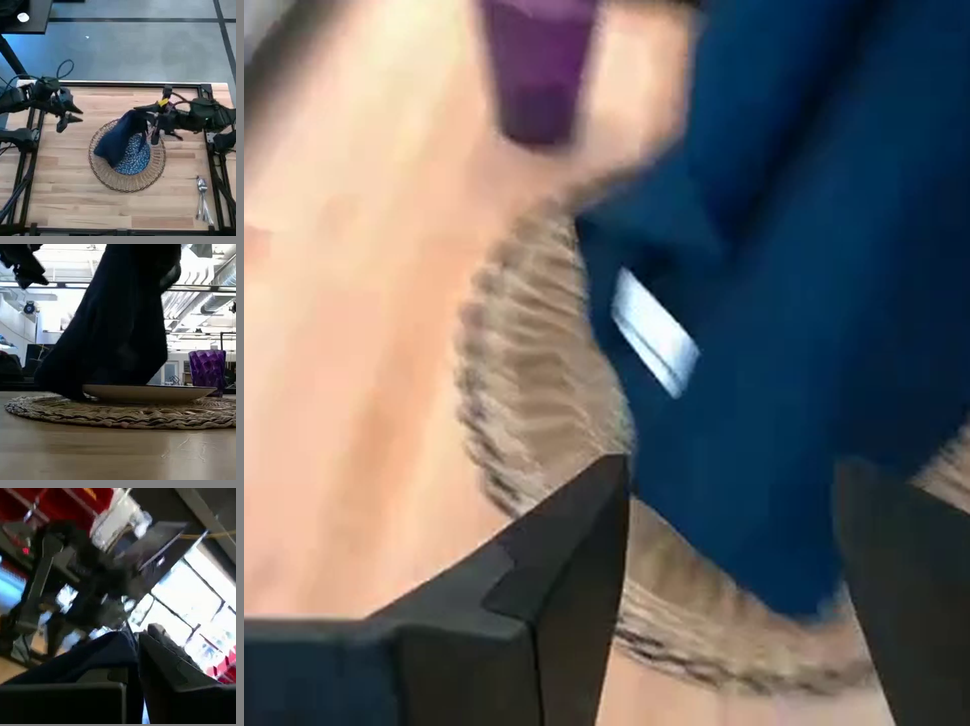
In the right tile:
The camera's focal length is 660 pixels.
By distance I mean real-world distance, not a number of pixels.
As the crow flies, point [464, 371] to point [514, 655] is 35.3 cm.
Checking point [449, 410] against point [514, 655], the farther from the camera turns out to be point [449, 410].
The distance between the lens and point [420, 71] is 52.8 cm.
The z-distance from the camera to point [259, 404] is 37.1 cm.
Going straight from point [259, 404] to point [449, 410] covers 9.8 cm.
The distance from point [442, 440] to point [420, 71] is 31.8 cm.
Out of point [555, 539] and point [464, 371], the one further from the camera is point [464, 371].
